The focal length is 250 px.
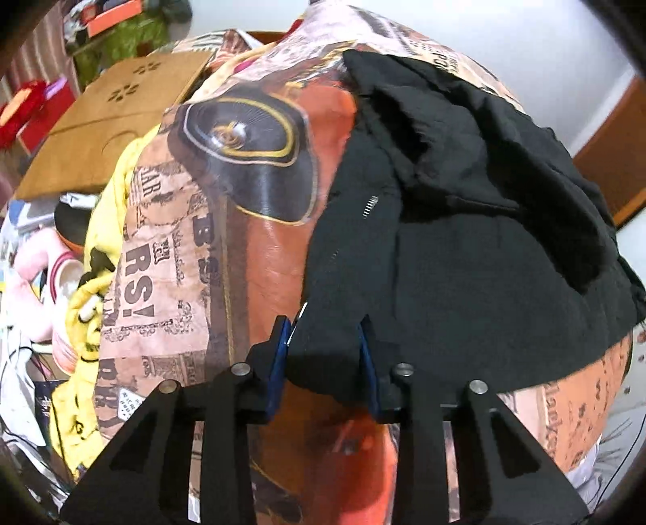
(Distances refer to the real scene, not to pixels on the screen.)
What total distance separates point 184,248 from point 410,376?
146 mm

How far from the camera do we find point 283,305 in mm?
134

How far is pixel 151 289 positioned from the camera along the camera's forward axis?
138 millimetres

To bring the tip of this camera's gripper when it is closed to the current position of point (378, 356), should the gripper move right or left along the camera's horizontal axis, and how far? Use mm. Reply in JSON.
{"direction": "right", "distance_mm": 20}

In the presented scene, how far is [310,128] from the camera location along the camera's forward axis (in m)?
0.18

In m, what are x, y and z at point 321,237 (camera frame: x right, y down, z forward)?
(-0.002, -0.013, 0.148)

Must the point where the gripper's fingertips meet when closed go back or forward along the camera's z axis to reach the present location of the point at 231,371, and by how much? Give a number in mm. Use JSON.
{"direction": "back", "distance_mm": 57}

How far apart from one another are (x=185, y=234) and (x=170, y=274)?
2.8 centimetres

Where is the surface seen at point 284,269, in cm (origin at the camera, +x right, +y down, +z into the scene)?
(-2.2, 0.6, 13.9)

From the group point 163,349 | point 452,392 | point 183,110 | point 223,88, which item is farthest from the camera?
point 223,88

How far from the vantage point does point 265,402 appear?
6.6cm

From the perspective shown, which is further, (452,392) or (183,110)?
(183,110)

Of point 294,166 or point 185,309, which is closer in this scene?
point 185,309

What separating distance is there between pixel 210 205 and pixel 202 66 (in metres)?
0.52

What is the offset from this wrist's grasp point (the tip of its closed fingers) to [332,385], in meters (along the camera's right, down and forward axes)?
(0.004, 0.023, -0.026)

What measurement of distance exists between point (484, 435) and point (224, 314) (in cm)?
13.6

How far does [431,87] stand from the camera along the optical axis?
0.832 ft

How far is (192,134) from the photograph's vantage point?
0.14 metres

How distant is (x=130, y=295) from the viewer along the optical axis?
13.6cm

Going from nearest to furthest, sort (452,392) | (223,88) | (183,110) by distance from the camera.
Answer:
1. (452,392)
2. (183,110)
3. (223,88)

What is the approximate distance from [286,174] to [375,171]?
66 millimetres

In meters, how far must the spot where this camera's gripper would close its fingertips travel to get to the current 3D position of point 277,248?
0.05

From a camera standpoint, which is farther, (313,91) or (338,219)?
(313,91)

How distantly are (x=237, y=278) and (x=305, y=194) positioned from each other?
0.229 feet

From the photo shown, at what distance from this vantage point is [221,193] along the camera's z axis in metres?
0.14

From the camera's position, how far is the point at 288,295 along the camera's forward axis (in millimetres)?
136

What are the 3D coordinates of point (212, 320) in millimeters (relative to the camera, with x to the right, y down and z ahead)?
(-66, 36, 134)
